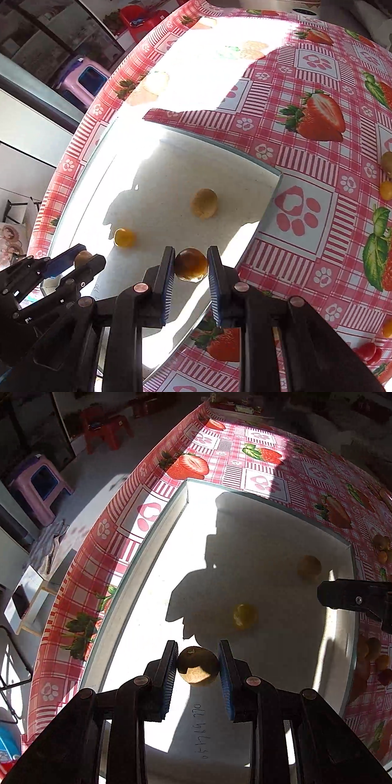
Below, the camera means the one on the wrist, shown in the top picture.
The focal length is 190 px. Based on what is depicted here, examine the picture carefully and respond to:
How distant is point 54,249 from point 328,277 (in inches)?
12.98

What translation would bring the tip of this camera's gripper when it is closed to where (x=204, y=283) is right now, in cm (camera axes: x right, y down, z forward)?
(1.1, 3.7, 3.0)

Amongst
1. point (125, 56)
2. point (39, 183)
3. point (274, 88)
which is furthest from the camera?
point (125, 56)

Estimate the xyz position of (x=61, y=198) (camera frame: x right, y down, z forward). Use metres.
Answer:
(-0.200, 0.001, 0.223)

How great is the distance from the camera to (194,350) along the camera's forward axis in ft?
0.461

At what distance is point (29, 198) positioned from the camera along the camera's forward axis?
0.907 metres

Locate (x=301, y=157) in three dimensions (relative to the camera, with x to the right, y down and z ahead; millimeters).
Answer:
(105, -39, 162)

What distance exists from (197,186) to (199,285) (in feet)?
0.313

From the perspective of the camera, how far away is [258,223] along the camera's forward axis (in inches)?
5.11

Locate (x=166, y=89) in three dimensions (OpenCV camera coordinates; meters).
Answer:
(-0.044, -0.165, 0.251)

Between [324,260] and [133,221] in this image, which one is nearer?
[324,260]

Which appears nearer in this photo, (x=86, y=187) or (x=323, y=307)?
(x=323, y=307)

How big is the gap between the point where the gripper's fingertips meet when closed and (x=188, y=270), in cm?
1.5

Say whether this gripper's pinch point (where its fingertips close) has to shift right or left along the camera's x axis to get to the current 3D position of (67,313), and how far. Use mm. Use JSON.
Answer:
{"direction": "left", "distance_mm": 51}

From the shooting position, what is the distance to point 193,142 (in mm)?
180

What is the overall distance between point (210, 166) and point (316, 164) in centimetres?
11.0

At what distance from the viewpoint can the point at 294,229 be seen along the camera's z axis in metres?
0.148

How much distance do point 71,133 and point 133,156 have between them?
4.135 feet

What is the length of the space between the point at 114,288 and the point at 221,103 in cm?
25.7

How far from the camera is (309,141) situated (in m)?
0.163

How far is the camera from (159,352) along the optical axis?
5.76 inches

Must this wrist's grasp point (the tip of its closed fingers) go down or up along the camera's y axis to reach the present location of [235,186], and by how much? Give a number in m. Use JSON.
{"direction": "up", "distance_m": 0.052}

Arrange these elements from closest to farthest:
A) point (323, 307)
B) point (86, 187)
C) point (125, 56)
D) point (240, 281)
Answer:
point (240, 281), point (323, 307), point (86, 187), point (125, 56)

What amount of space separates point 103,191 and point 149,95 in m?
0.163

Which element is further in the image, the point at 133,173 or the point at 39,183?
the point at 39,183

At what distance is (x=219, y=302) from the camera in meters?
0.070

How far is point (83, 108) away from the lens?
43.38 inches
